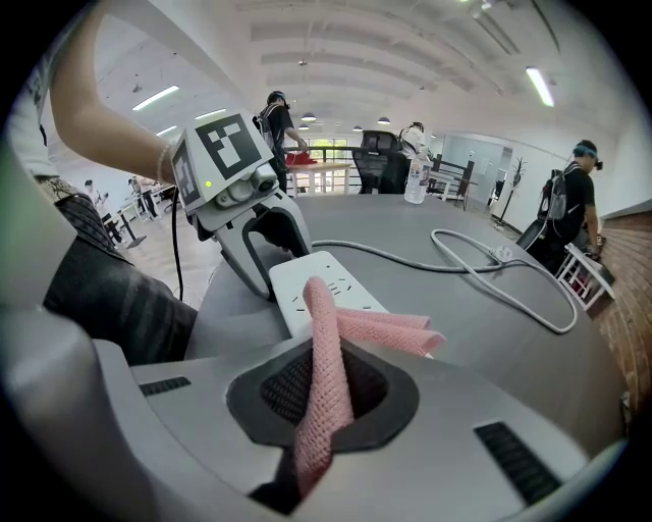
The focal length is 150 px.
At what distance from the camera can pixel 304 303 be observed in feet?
0.468

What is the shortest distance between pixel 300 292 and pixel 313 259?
55 millimetres

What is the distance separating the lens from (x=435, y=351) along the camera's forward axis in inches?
4.90

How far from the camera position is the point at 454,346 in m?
0.125

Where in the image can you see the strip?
(307, 280)

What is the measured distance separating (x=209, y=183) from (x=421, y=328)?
0.707 ft

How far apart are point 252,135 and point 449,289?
317 millimetres

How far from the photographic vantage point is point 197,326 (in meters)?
0.141

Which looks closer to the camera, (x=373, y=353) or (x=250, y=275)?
(x=373, y=353)

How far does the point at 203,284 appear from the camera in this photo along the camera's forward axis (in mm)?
1249

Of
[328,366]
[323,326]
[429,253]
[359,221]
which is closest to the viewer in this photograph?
[328,366]

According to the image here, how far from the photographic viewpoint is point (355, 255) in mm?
254

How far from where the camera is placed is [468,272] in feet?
0.702

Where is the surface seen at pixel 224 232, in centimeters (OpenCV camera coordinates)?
(-10.4, -2.6, 13.8)

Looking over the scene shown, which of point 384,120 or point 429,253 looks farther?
point 384,120

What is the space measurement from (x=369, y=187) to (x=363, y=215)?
4.049 feet

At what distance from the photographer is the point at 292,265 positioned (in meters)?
0.187

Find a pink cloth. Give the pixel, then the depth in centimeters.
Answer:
[326, 348], 8.1 centimeters

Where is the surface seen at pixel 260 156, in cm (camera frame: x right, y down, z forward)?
(-7.2, -10.9, 13.8)
